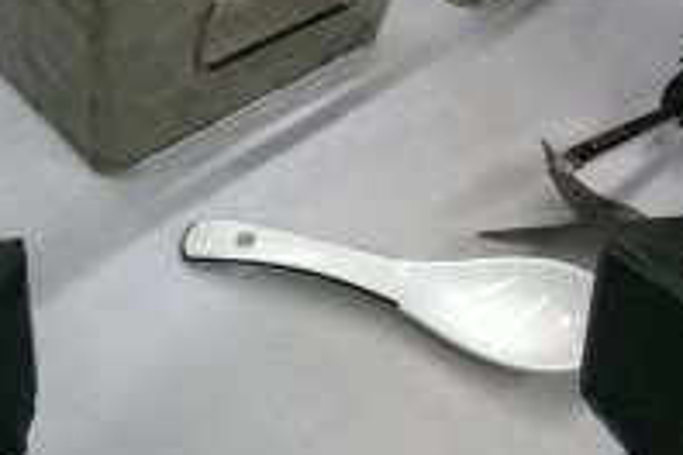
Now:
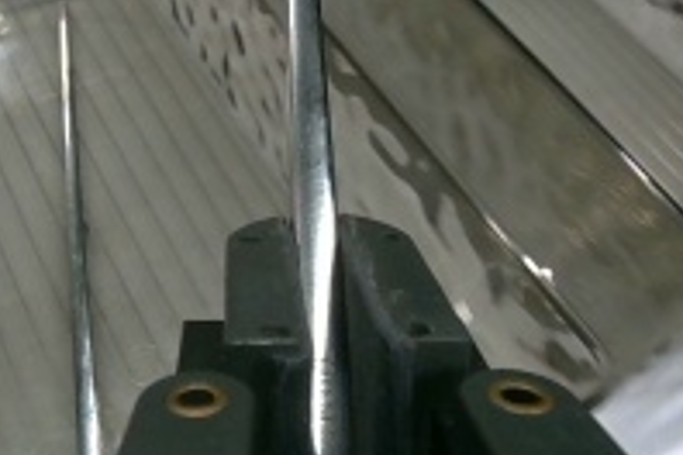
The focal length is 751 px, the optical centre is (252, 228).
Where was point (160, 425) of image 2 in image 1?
on the gripper
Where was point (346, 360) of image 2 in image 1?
out of view
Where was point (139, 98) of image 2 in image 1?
out of view
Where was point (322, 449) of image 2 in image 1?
out of view
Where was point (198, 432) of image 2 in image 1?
on the gripper
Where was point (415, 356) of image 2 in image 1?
on the gripper
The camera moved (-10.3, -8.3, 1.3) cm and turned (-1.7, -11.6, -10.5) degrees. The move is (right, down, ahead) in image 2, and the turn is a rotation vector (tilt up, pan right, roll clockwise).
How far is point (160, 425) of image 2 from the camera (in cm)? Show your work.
In image 1: it moves with the camera, so can't triangulate
Depth by eye ≈ 6.9 cm
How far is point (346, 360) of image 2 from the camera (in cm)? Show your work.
In image 1: out of view, so can't triangulate
Depth by eye ≈ 9.4 cm
